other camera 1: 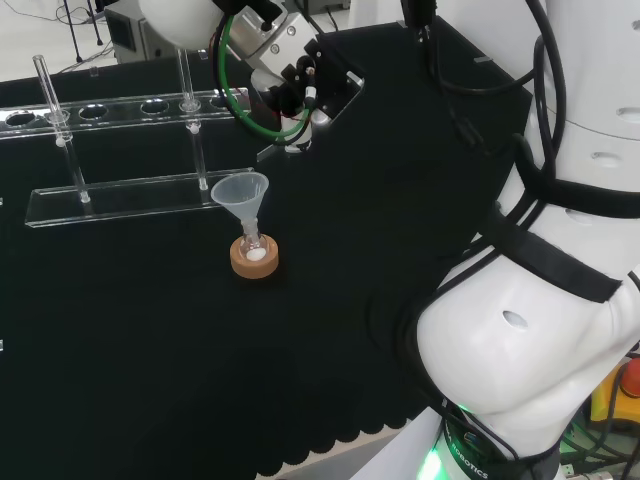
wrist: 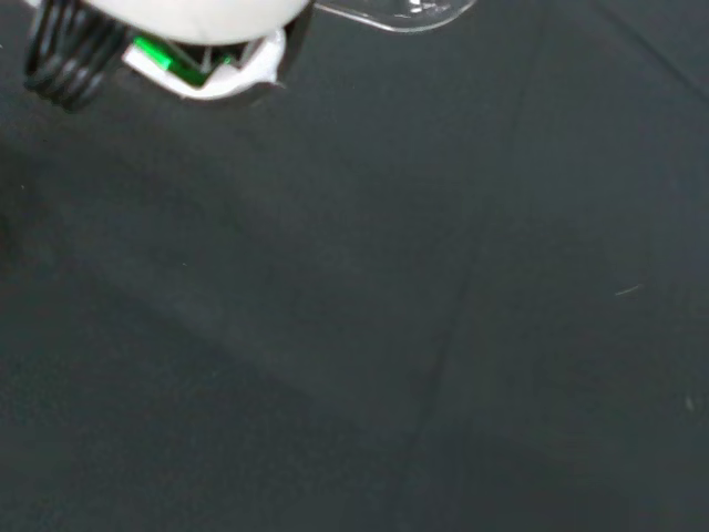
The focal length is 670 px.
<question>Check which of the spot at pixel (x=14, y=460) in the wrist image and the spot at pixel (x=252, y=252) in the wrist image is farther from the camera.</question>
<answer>the spot at pixel (x=252, y=252) in the wrist image</answer>
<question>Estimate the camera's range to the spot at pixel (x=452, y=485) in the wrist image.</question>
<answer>around 0.359 metres</answer>
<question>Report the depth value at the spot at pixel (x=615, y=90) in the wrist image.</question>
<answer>around 0.529 metres</answer>
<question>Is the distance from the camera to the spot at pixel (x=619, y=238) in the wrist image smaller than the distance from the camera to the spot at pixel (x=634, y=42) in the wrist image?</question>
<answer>yes</answer>
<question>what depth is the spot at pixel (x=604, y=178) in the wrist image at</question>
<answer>around 0.491 metres</answer>
